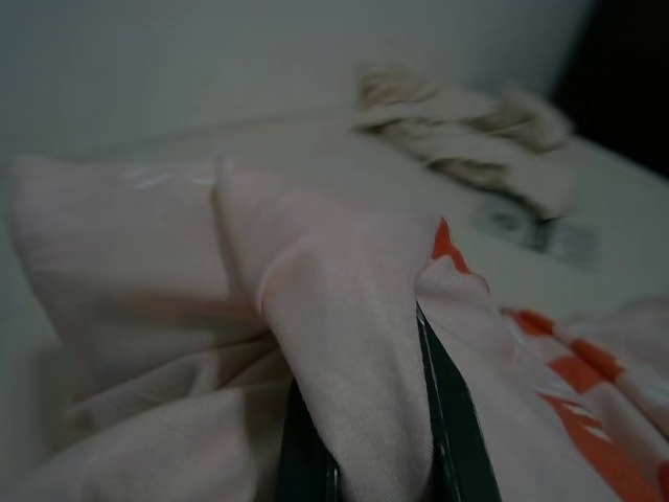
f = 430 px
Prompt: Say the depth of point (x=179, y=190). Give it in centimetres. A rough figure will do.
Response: It's 13 centimetres away.

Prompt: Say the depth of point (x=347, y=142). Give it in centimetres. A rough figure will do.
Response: It's 93 centimetres away.

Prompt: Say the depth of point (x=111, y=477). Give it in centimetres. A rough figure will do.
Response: It's 7 centimetres away.

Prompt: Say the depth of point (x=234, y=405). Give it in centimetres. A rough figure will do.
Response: It's 9 centimetres away.

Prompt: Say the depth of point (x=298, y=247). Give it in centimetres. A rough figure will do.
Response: It's 8 centimetres away.

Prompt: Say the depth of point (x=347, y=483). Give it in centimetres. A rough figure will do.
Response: It's 6 centimetres away.

